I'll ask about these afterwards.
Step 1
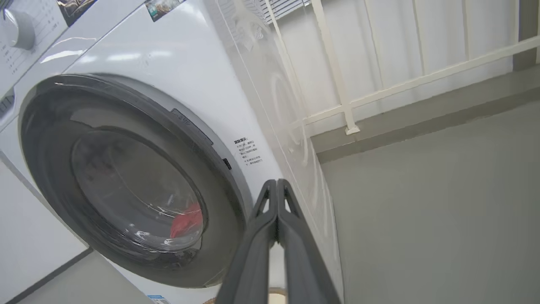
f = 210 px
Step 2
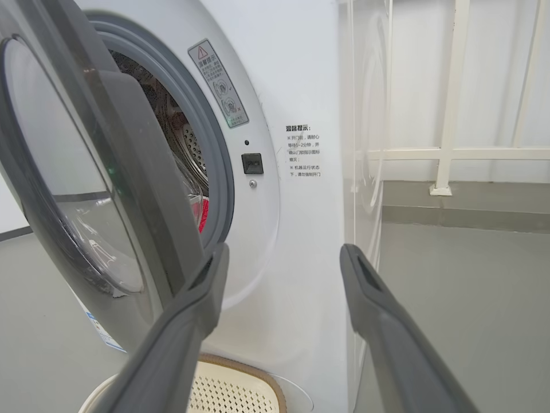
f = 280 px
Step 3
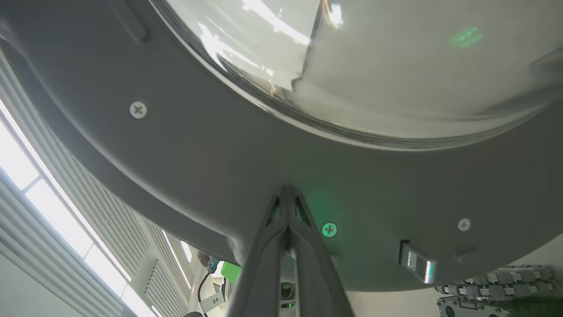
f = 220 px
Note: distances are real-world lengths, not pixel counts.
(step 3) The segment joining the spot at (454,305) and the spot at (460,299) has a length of 14 mm.
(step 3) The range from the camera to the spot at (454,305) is 319 mm.
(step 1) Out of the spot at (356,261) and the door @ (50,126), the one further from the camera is the spot at (356,261).
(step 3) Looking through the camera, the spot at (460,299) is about 318 mm away.
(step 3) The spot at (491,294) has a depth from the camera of 284 mm.
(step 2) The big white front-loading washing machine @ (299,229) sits 282 mm from the camera.
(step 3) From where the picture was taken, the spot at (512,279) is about 275 mm away.
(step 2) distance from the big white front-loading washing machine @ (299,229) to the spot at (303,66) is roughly 148 mm
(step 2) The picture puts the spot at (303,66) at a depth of 213 mm.
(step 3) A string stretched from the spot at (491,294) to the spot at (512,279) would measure 34 mm.
